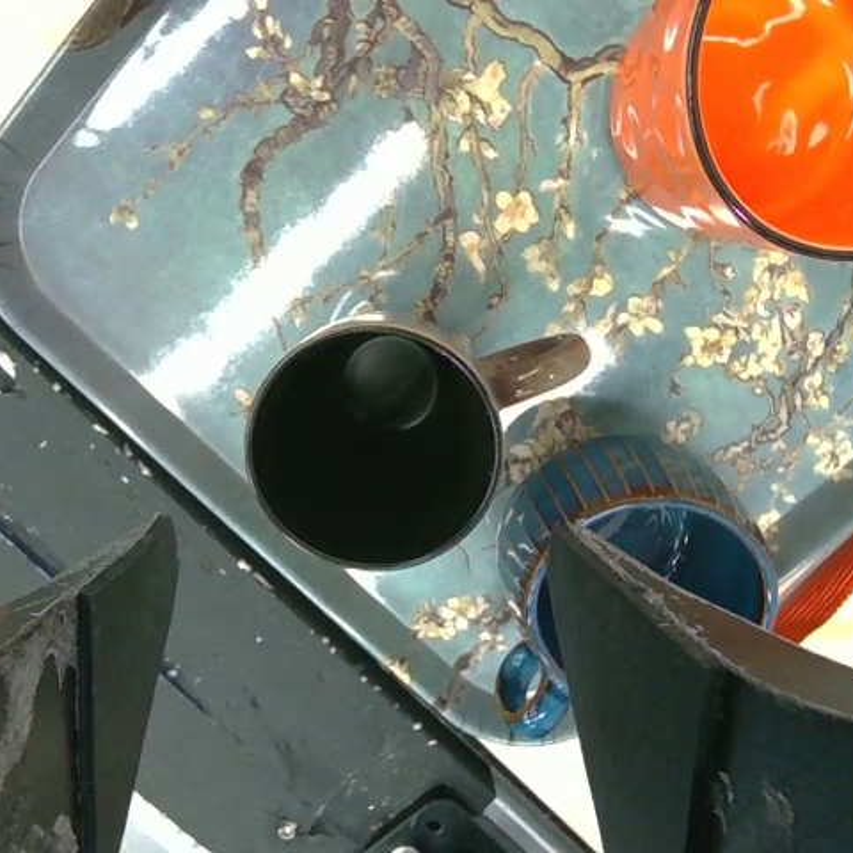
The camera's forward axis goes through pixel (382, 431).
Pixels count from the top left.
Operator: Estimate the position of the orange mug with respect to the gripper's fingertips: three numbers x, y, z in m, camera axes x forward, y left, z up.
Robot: (0.096, -0.148, 0.120)
